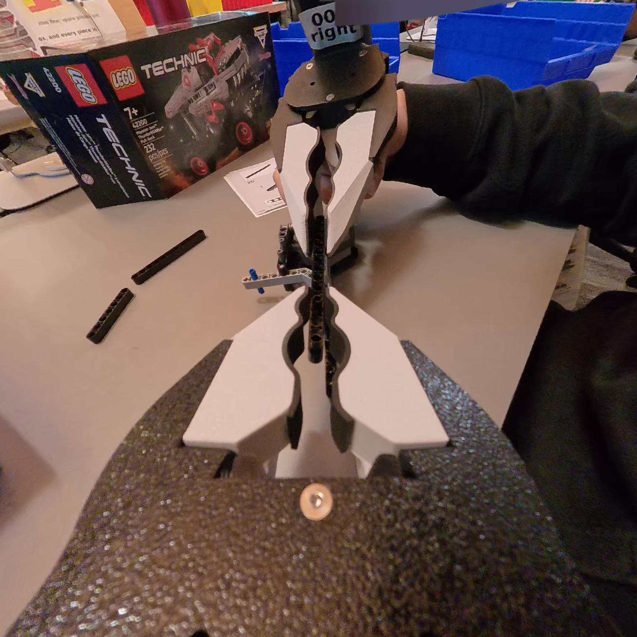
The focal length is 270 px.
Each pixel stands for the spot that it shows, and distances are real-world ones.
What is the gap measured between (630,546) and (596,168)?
272 mm

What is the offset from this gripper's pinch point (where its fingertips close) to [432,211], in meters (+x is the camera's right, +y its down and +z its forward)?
(0.128, -0.105, 0.146)

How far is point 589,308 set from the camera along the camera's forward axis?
0.802 feet

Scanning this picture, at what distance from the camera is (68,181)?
396 mm

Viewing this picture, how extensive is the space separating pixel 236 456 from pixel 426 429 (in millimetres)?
47

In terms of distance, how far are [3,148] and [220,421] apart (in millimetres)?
3077

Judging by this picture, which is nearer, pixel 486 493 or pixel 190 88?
pixel 486 493

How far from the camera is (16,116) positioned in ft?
0.966

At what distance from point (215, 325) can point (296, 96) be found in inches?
7.27

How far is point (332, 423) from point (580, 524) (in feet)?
0.520

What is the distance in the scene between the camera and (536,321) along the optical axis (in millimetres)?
202

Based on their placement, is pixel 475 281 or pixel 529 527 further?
pixel 475 281

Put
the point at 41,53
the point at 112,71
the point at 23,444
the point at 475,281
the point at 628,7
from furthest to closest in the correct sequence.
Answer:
the point at 628,7 → the point at 41,53 → the point at 112,71 → the point at 475,281 → the point at 23,444

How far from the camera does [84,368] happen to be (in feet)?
0.666

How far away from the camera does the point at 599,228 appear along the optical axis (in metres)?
0.263

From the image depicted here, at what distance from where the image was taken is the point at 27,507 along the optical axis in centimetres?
15.0

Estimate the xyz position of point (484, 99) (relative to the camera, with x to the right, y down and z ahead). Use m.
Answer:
(0.143, -0.188, 0.229)

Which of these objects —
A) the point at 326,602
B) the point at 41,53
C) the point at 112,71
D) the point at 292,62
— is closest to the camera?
the point at 326,602

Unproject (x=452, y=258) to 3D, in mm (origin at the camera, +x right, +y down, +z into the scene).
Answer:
(125, -56, 250)

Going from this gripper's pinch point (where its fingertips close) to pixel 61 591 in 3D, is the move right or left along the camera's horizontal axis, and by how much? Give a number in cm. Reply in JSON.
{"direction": "left", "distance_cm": 4.1}

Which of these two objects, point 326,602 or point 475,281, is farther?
point 475,281

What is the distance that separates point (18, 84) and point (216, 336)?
31.5cm

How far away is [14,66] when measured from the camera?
0.245m

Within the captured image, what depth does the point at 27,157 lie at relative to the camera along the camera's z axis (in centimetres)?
216.2

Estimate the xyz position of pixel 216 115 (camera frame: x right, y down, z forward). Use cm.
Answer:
(-13.8, -27.5, 36.2)

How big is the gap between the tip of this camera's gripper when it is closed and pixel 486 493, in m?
0.115

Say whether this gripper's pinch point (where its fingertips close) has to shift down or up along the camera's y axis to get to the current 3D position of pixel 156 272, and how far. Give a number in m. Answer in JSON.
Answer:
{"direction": "up", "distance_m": 0.031}
